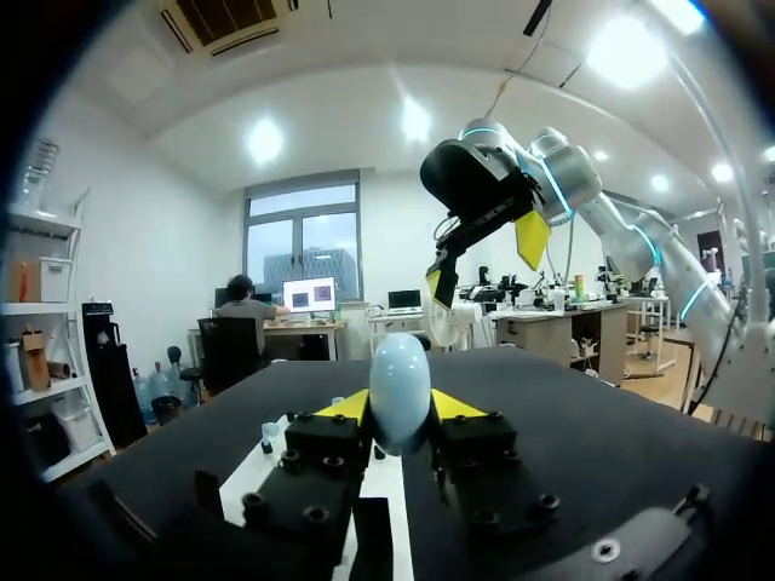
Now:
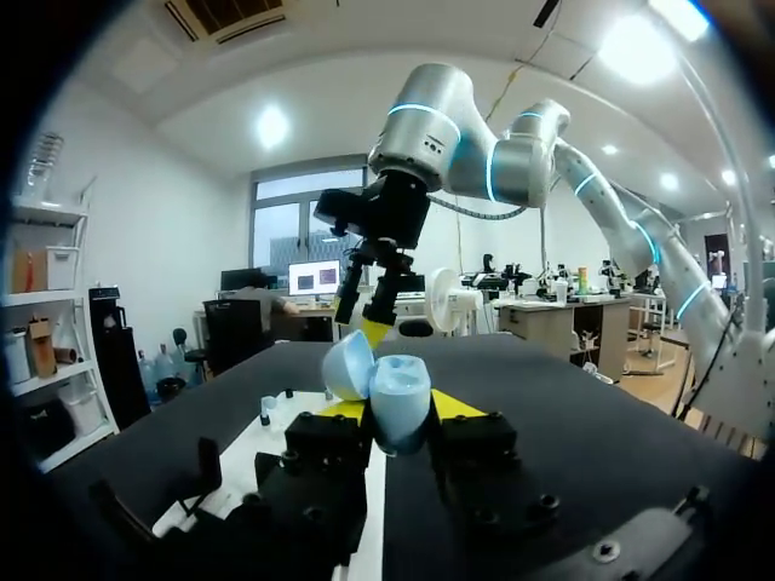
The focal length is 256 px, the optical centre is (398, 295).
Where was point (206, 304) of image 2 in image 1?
[200, 322]
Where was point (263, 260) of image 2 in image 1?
[257, 278]
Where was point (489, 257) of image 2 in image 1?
[485, 269]
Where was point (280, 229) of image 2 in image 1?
[273, 246]
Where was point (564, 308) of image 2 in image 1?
[562, 316]
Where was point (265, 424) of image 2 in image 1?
[267, 452]
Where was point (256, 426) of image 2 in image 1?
[257, 454]
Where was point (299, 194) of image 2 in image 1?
[292, 210]
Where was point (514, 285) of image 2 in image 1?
[510, 296]
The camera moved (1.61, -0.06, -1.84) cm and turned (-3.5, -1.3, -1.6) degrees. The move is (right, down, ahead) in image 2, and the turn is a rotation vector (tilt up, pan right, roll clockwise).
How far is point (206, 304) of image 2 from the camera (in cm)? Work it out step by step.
In image 1: (200, 322)
Lens distortion: too large to triangulate
Depth by eye ≈ 135.1 cm
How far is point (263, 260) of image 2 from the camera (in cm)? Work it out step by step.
In image 1: (257, 278)
Lens distortion: too large to triangulate
Depth by eye ≈ 294.8 cm
